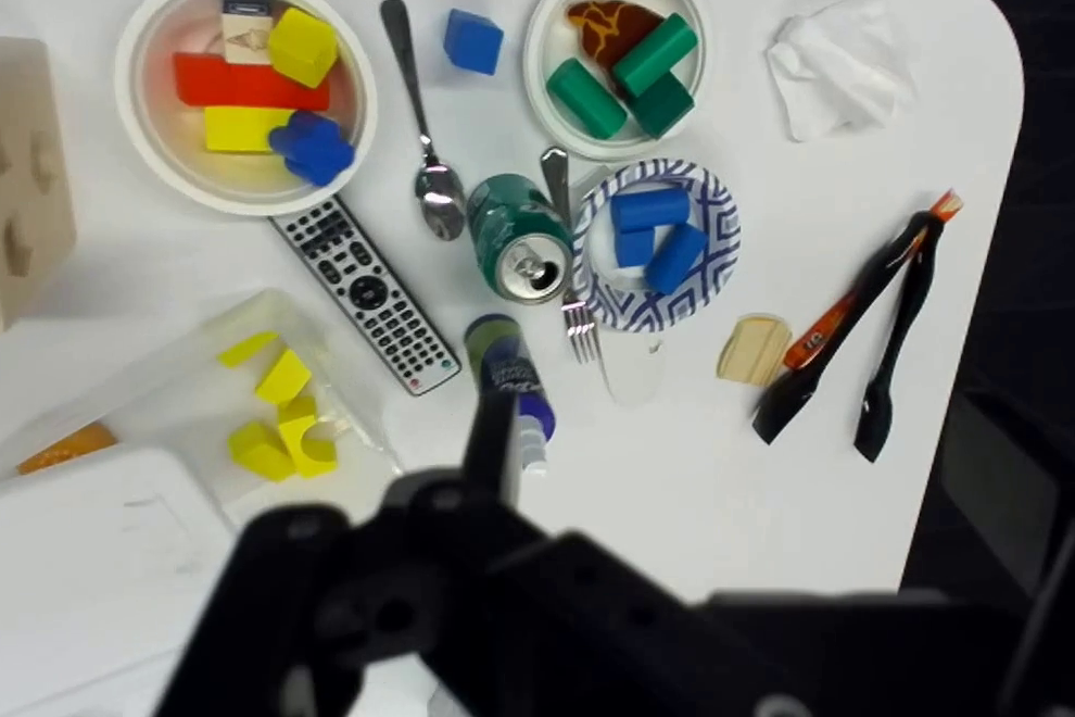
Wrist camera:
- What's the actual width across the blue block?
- Approximately 1.5 in.
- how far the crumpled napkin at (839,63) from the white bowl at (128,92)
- Approximately 19.9 in.
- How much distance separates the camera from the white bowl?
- Approximately 19.2 in.
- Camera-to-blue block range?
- Approximately 21.6 in.
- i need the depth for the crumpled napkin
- Approximately 24.7 in.
